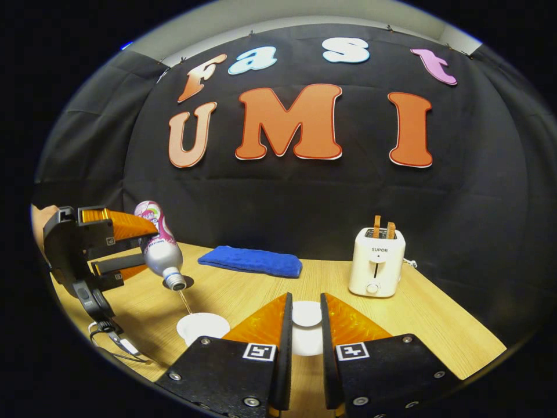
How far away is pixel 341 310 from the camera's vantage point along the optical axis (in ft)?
0.341

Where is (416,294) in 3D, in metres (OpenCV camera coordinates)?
(0.345, 0.250, 0.330)

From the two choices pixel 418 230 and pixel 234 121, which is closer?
pixel 418 230

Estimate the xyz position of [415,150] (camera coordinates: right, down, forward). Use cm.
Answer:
(41.7, -21.5, 43.6)

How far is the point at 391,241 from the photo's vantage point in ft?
1.146

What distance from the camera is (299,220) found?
649 millimetres

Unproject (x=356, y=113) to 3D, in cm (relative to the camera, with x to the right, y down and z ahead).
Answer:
(24.0, -35.7, 48.9)

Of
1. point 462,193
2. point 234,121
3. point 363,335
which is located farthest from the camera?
point 234,121

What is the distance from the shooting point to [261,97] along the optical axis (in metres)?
0.587

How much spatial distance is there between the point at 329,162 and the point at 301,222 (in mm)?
255

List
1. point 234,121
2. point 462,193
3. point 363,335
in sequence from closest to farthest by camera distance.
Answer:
point 363,335 → point 462,193 → point 234,121

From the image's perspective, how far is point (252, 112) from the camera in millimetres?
613

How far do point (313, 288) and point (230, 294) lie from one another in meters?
0.227

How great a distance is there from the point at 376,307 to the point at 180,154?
38.86 inches

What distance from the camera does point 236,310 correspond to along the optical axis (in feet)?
1.183

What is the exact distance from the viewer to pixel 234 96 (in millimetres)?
624

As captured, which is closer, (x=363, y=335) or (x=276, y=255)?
(x=363, y=335)

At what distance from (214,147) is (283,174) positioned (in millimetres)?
328

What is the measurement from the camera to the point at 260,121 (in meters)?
0.611

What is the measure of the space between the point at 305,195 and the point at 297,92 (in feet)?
1.417

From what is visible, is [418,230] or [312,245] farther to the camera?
[312,245]

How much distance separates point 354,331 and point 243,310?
358mm

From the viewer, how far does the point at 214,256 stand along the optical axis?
66.7cm
